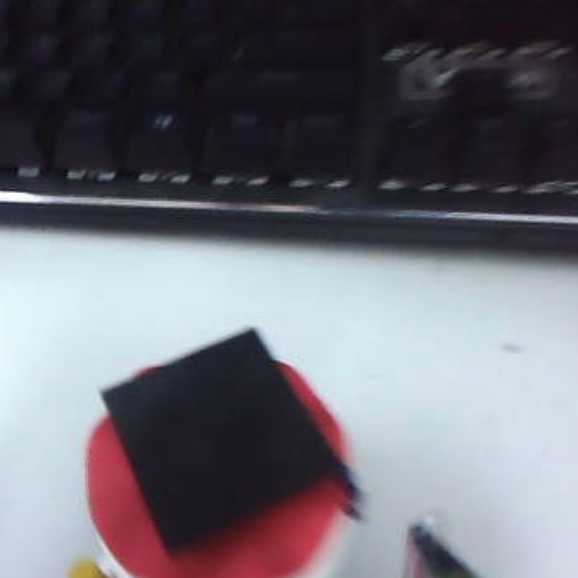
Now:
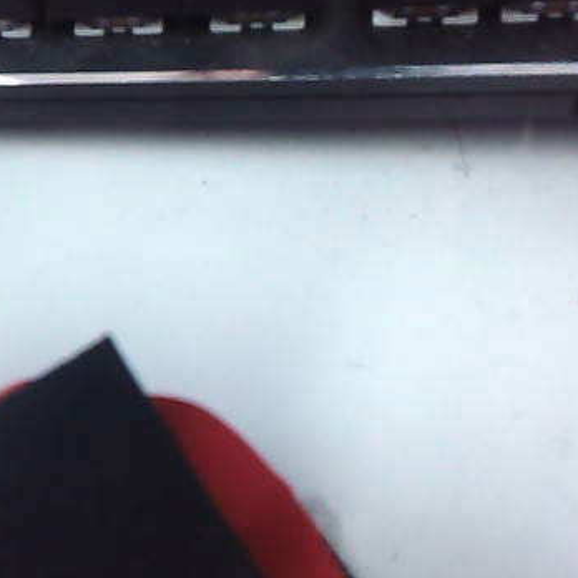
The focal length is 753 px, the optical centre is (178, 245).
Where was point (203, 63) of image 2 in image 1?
[287, 202]
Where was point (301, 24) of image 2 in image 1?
[344, 184]
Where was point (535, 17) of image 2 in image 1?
[473, 188]
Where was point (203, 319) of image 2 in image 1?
[282, 348]
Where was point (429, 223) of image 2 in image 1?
[416, 300]
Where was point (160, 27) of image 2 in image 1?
[264, 180]
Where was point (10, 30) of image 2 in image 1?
[175, 177]
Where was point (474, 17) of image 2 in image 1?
[438, 187]
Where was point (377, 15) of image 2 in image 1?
[385, 183]
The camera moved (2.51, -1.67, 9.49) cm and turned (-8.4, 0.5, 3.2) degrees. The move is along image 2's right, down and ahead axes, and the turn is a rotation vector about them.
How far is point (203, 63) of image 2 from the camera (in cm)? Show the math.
In image 1: (287, 202)
Lens distortion: small
With the camera's turn undone = (287, 202) rotated by (8.4, -0.5, -3.2) degrees = (277, 84)
Disparity in x = 277 - 203 = 74 px
Pixels from centre = 277 - 178 = 99 px
Depth = (focal length * move right - pixels from centre * move ahead) / disparity = (753 * 2.51 - 99 * 9.49) / 74 = (1890.03 - 939.51) / 74 = 950.52 / 74 = 12.8 cm
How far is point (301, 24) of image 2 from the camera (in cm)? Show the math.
In image 1: (344, 184)
Lens distortion: small
With the camera's turn undone = (344, 184) rotated by (8.4, -0.5, -3.2) degrees = (334, 62)
Disparity in y = 62 - 24 = 38 px
Pixels from centre = 62 - 245 = -183 px
Depth = (focal length * move down - pixels from centre * move ahead) / disparity = (753 * (-1.67) - (-183) * 9.49) / 38 = (-1257.51 - (-1736.67)) / 38 = 479.16 / 38 = 12.6 cm
